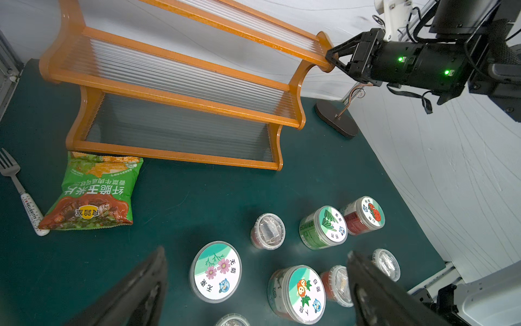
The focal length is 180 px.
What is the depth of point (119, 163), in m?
0.379
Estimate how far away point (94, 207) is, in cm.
31.9
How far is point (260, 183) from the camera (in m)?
0.515
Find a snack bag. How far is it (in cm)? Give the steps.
Pixel: (93, 203)
Edges: (87, 229), (93, 155)
Apparent size = sqrt((93 - 87)^2 + (229 - 155)^2) = 74 px
Actual size: about 14.0 cm
Depth = focal length * actual size / apparent size = 180 * 14.0 / 74 = 34.1 cm
